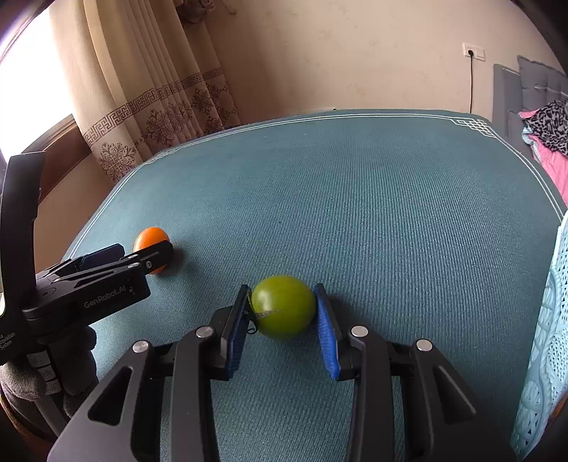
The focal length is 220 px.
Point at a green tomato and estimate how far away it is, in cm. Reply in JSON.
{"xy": [283, 302], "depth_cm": 9.8}
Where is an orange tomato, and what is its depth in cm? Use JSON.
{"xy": [151, 236], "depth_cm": 16.7}
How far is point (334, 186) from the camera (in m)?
0.193
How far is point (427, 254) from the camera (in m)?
0.124
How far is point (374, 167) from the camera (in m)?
0.201
